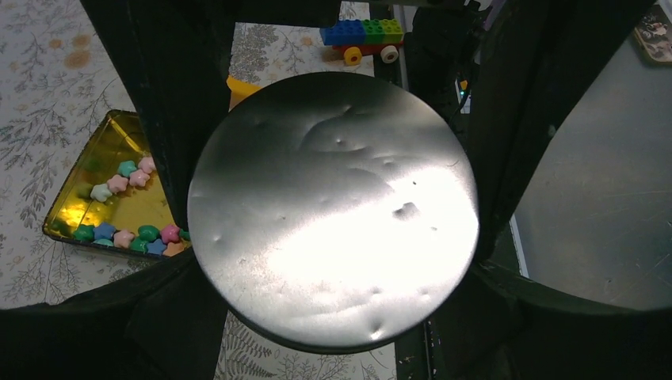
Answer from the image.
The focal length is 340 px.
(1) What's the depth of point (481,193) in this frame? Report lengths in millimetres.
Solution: 96
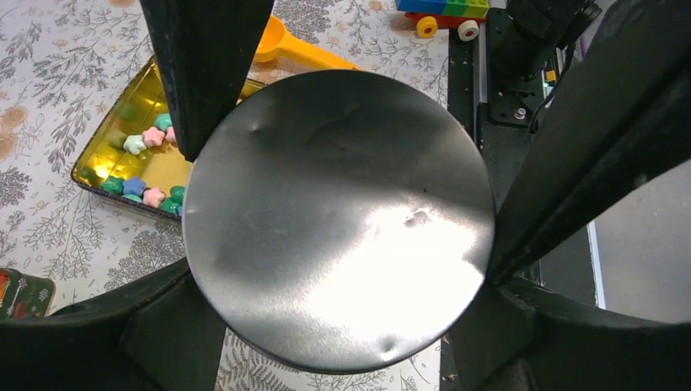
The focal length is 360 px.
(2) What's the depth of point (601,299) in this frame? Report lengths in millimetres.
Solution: 373
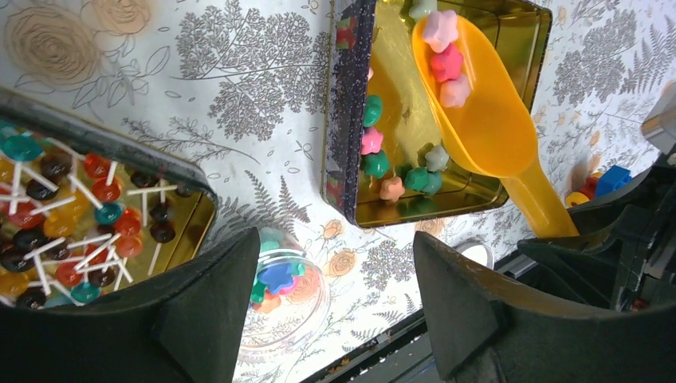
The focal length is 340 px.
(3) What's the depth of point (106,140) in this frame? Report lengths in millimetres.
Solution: 179
